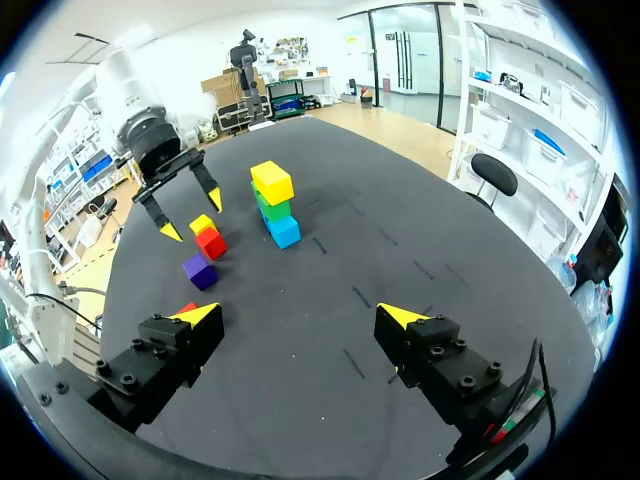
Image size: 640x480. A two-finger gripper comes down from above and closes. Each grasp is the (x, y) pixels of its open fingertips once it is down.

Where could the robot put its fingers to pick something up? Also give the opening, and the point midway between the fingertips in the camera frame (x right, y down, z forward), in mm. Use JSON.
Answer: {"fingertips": [[188, 286], [218, 264]], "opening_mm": 52, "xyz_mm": [-133, 55, 247]}

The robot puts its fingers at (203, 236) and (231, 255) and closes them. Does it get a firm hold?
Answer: Yes

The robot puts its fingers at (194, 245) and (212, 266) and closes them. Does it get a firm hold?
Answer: No

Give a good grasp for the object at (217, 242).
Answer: [[190, 252], [237, 234]]

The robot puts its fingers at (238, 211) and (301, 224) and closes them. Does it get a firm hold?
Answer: No

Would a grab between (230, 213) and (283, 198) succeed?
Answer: No

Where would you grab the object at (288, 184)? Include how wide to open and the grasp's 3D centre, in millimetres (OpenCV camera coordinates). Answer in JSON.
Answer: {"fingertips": [[247, 189], [302, 198]], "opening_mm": 85, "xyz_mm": [-42, -50, 263]}

